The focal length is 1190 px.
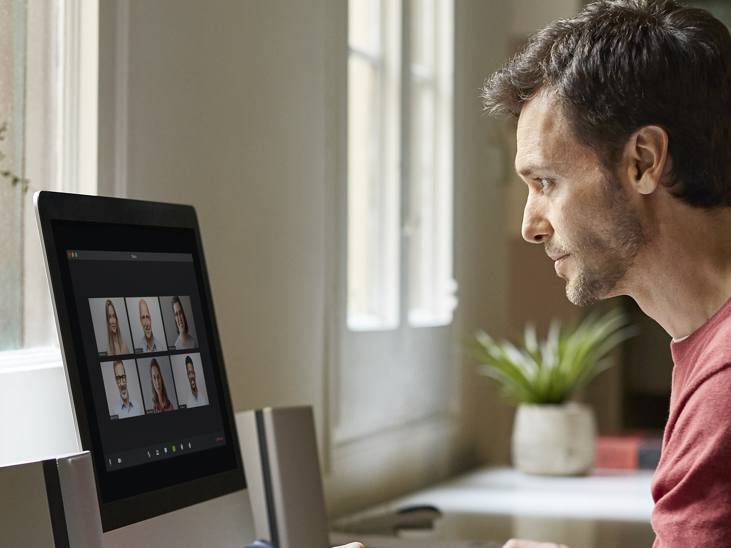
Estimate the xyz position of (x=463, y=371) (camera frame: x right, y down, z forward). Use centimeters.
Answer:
(34, 34, 410)

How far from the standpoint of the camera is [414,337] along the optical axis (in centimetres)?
362

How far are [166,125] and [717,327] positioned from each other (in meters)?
1.12

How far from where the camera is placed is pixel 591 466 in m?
3.71

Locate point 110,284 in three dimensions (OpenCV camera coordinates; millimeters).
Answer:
(-328, 13, 1515)

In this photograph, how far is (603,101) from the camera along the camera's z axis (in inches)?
55.7

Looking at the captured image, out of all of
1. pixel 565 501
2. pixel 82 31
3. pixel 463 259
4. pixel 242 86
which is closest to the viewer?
pixel 82 31

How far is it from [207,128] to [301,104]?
19.4 inches

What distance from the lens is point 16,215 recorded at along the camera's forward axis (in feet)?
5.88

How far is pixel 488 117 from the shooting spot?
4.13m

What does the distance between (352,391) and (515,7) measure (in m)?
1.90

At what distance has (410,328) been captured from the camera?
3588mm

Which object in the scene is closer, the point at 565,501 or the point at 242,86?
the point at 242,86

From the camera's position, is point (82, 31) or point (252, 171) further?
point (252, 171)

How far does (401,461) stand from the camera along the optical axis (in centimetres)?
339

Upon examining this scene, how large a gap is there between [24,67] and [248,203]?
70 cm

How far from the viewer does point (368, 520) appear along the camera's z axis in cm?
245

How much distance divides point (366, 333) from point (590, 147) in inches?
71.9

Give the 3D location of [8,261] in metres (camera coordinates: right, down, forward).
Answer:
(-0.54, -0.02, 1.78)

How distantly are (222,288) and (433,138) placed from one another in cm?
166

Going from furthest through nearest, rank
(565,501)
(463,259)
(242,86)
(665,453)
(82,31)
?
(463,259) → (565,501) → (242,86) → (82,31) → (665,453)

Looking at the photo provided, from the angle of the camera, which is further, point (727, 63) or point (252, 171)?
point (252, 171)

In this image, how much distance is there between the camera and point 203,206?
2227 mm
